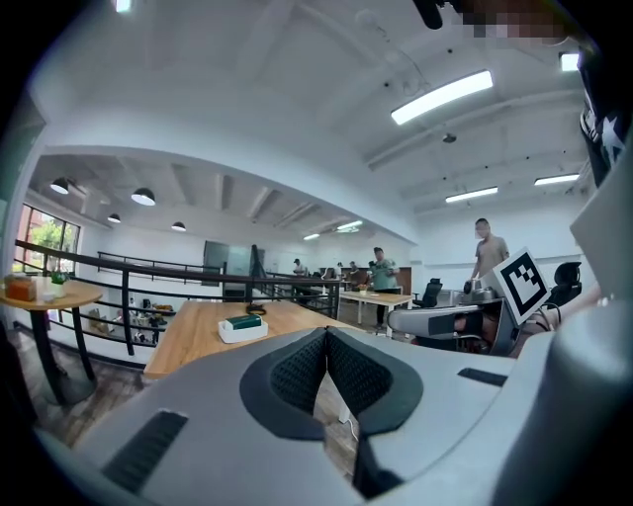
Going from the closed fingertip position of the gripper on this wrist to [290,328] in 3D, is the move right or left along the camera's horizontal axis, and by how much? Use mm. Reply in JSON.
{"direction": "left", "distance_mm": 190}

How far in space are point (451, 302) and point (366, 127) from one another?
4.873m

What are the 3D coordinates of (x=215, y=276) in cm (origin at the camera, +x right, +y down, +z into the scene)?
(-103.4, 23.3, 128.5)

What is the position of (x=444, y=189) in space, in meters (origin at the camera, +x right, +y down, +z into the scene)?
(3.281, -1.685, 3.141)

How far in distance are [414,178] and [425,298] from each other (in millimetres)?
3215

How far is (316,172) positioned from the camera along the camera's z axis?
7.099 feet

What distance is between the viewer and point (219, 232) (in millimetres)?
5695

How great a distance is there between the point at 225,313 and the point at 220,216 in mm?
6345

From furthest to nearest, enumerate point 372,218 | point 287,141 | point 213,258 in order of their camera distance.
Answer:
point 213,258, point 372,218, point 287,141

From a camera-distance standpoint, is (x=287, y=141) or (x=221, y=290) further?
(x=221, y=290)

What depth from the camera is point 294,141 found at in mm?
1953

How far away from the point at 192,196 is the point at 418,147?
695.2cm

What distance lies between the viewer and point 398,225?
3.598 meters

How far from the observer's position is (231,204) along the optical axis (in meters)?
5.391

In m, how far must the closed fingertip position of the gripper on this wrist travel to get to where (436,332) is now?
0.104

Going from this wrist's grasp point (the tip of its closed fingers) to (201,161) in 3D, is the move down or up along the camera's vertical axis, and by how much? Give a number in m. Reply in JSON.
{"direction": "up", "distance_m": 1.052}

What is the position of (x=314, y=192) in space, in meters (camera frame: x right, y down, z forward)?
(-0.097, -0.872, 2.072)

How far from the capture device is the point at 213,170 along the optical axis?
1.407 metres

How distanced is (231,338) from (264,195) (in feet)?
15.872

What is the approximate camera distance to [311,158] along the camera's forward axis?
2123 mm

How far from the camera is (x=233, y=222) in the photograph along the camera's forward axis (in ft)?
19.900

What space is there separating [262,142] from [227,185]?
346.4 centimetres

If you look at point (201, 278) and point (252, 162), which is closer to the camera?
point (201, 278)

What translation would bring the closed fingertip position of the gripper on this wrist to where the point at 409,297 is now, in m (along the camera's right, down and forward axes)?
(1.508, 0.722, 2.171)

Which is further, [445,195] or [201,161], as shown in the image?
[445,195]

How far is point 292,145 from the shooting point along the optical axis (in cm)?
193.0

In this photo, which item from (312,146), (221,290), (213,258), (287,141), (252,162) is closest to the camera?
(252,162)
